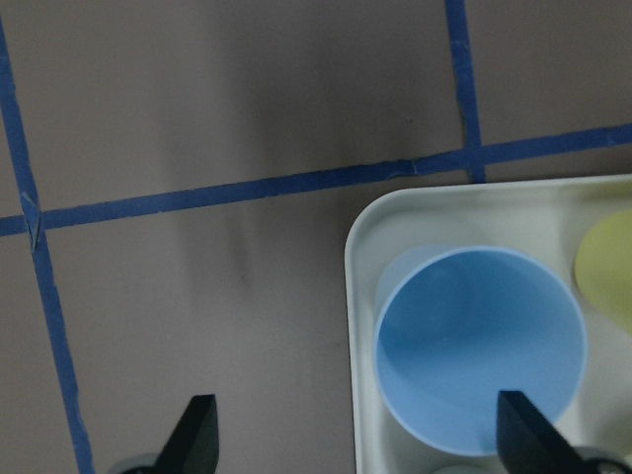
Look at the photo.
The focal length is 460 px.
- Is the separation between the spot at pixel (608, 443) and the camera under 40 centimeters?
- yes
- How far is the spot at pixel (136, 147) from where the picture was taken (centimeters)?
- It's 23.9 centimeters away.
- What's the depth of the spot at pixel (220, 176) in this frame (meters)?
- Estimated at 0.241 meters.
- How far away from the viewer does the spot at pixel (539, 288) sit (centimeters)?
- 19.3 centimeters from the camera.
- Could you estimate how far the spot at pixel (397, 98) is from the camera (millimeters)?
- Roughly 236 millimeters.
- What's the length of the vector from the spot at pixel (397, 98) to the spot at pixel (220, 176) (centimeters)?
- 10.0 centimeters or so.
